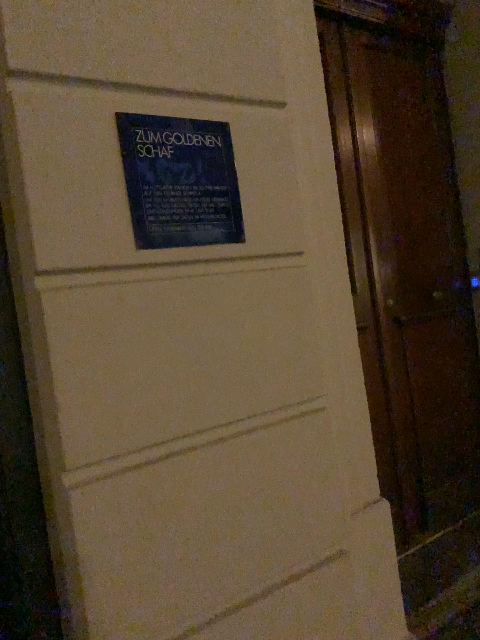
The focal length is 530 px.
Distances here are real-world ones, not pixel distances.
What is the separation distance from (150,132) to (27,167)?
0.89ft

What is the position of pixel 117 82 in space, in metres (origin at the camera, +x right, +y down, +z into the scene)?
(-0.25, -0.48, 1.10)

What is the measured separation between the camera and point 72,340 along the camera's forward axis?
3.32 feet

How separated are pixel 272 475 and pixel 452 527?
1.59 m

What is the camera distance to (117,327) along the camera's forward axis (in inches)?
41.9

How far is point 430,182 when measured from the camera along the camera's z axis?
2.71m

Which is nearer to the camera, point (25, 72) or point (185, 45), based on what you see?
point (25, 72)

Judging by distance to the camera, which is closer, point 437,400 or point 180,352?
point 180,352

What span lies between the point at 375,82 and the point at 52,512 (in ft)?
7.53

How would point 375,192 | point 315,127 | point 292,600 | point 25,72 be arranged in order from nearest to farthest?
point 25,72
point 292,600
point 315,127
point 375,192

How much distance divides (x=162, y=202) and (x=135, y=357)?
1.10 feet

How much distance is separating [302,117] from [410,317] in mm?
1399

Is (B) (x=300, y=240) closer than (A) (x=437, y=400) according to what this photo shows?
Yes

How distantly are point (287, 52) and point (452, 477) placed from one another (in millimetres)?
2097

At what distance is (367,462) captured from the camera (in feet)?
5.20

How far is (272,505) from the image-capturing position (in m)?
1.25

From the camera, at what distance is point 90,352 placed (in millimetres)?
1028

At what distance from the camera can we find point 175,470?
111cm

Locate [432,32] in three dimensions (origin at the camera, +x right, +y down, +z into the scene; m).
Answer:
(0.97, -1.40, 2.65)

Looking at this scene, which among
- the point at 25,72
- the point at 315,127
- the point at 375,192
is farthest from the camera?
the point at 375,192

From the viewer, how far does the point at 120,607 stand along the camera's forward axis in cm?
103

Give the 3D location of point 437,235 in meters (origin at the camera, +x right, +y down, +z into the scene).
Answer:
(1.02, -0.40, 2.73)

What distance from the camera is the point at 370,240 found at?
94.5 inches
